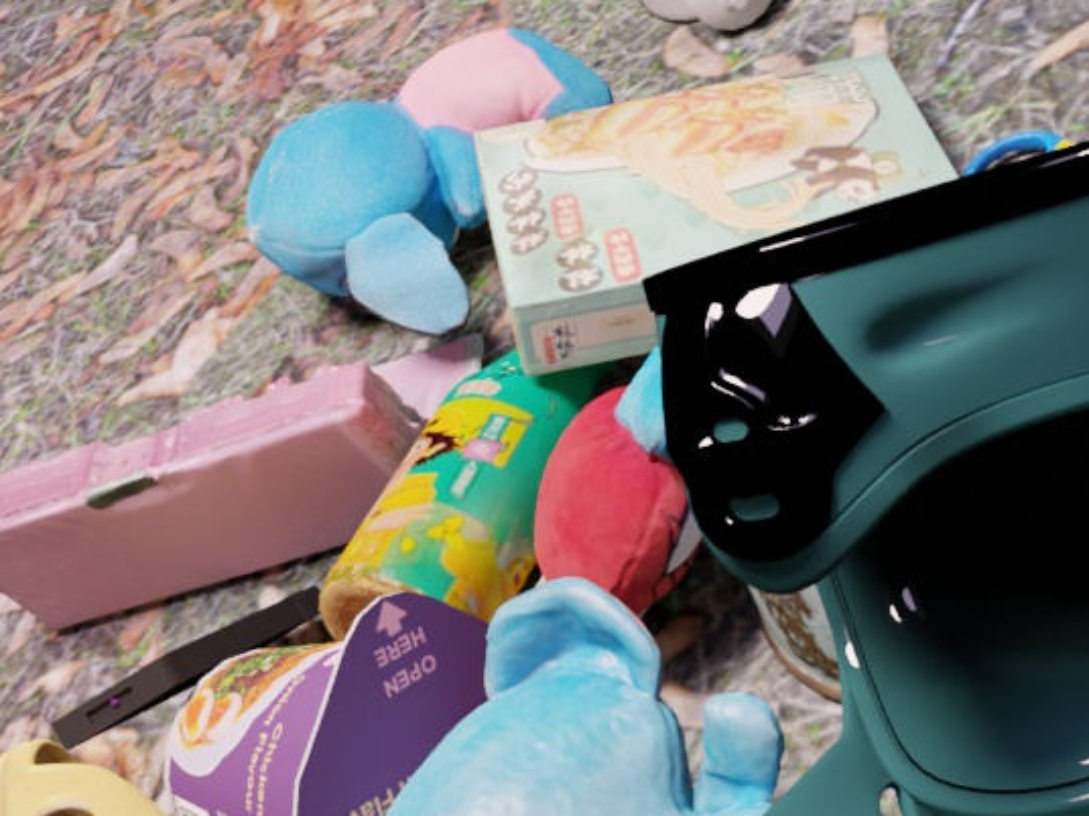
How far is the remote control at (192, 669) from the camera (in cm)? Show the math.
Edges: (53, 735), (318, 597)
Physical size across the line of sight ~ 11.9 cm
Apparent size = sqrt((318 - 53)**2 + (735 - 597)**2) = 299 px
Focal length ~ 1860 px
Distance = focal length * physical size / apparent size = 1860 * 11.9 / 299 = 74.0 cm
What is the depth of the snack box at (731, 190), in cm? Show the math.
Edges: (496, 263), (956, 166)
Physical size across the line of sight ~ 20.1 cm
Apparent size = sqrt((956 - 496)**2 + (263 - 166)**2) = 470 px
Distance = focal length * physical size / apparent size = 1860 * 20.1 / 470 = 79.5 cm
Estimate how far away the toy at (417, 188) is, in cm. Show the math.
Edges: (508, 28), (329, 295)
Physical size across the line of sight ~ 16.1 cm
Apparent size = sqrt((508 - 329)**2 + (295 - 28)**2) = 321 px
Distance = focal length * physical size / apparent size = 1860 * 16.1 / 321 = 93.3 cm
